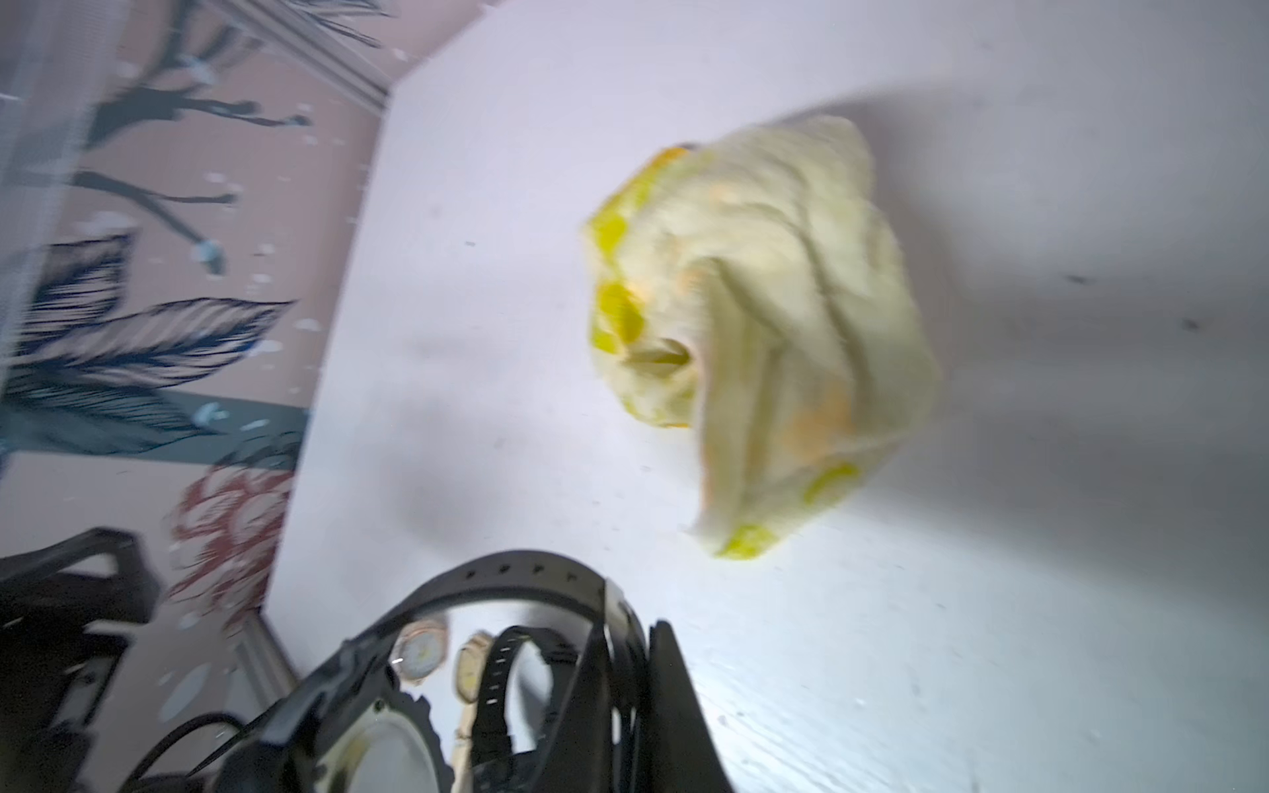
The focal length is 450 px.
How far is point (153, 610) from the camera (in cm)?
23.9
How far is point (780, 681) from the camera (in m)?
0.18
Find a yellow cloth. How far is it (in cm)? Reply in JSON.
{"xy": [760, 339], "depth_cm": 17.1}
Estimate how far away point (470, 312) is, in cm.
39.5
